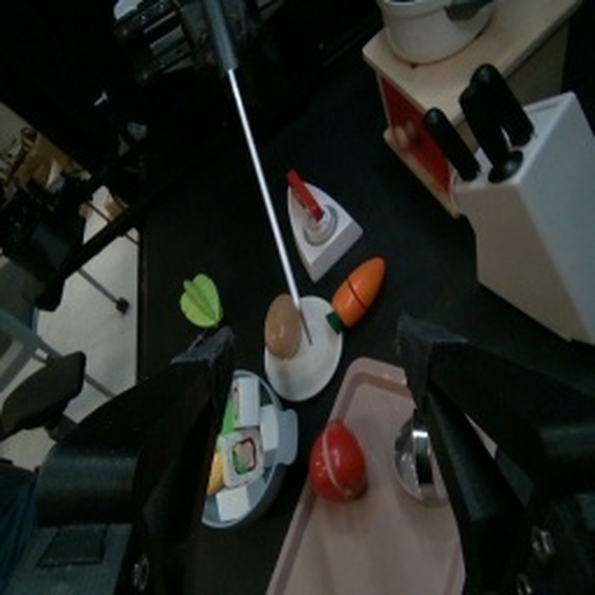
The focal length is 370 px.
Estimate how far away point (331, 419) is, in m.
0.378
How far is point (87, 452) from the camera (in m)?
0.074
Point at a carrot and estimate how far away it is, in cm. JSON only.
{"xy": [356, 291], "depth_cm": 40.1}
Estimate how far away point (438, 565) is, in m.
0.296
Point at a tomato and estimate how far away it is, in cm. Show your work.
Position in the image: (338, 463)
Edge pixels: (310, 461), (363, 461)
Size in pixels = 363 - 310 = 53 px
Physical size ≈ 4.8 cm
Depth = focal length · physical size / size in pixels = 370 · 4.8 / 53 = 33.5 cm
